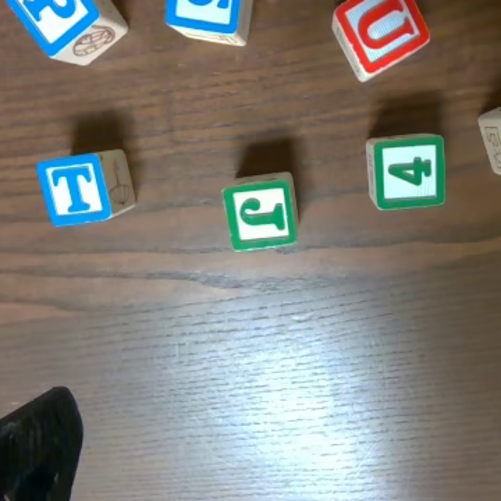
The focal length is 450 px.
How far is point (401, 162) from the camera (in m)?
0.195
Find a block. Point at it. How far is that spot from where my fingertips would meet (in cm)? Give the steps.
Where the fingertips would meet: at (295, 414), depth ≈ 9.5 cm
Block: at (85, 180), depth ≈ 20.3 cm
Forward = object depth − fingertip depth = 20.3 − 9.5 = 10.8 cm
Right of the fingertips ≈ -9.5 cm
Down from the fingertips ≈ -6.6 cm
Distance = √(forward² + right² + down²) = √(10.8² + (-9.5)² + (-6.6)²) = 15.8 cm
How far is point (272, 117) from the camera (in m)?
0.222
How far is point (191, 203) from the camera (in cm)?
23.5
